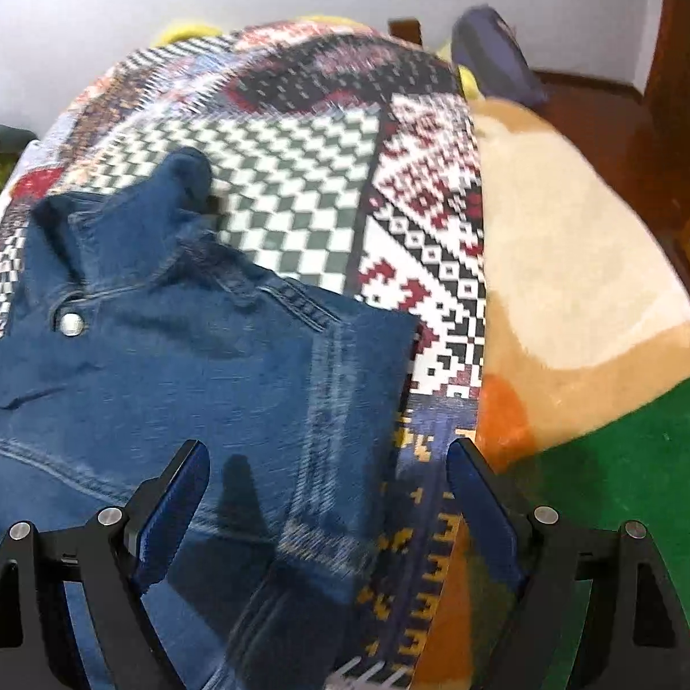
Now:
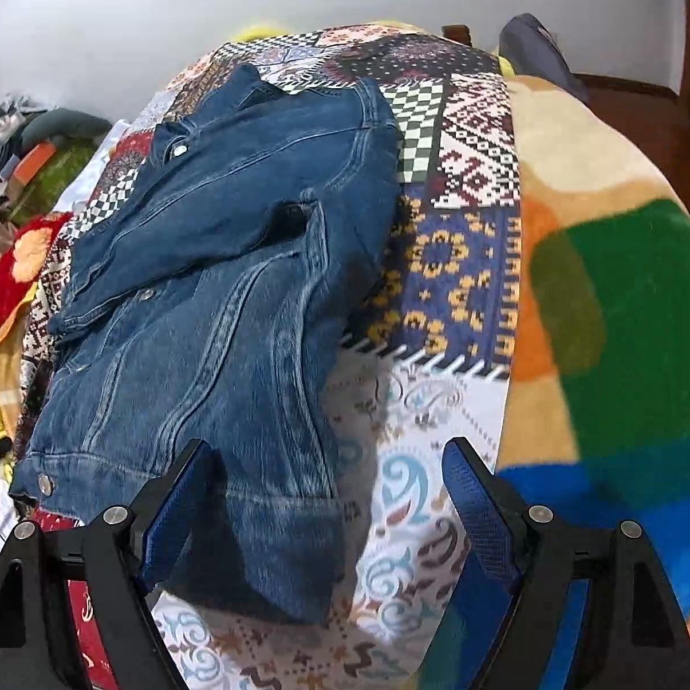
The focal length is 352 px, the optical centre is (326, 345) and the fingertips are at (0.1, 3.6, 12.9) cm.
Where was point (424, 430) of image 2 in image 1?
out of view
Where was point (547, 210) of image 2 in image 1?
[518, 409]
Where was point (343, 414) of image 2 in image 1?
out of view
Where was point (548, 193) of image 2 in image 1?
[524, 372]
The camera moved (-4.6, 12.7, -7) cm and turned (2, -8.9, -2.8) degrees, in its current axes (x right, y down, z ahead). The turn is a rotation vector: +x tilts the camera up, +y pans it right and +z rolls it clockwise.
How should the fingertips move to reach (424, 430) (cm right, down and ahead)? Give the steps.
In image 1: out of view, so can't triangulate
Depth by eye: about 13.8 cm
Right of the camera: about 4.0 cm
Down from the camera: about 3.5 cm
Offset = (right, down, depth) - fingertips = (4.0, 3.5, 13.8) - (0.1, 3.6, 12.9) = (3.9, -0.1, 0.9) cm
Is that point where the fingertips would close? maybe
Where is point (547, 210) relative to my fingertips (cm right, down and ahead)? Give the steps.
In image 1: (518, 409)
Lens distortion: too large to triangulate
Depth by eye: about 18.8 cm
Right of the camera: about 14.7 cm
Down from the camera: about -9.0 cm
Offset = (right, down, depth) - fingertips = (14.7, -9.0, 18.8) - (0.1, 3.6, 12.9) = (14.6, -12.6, 5.9) cm
Is that point where the fingertips would close? no
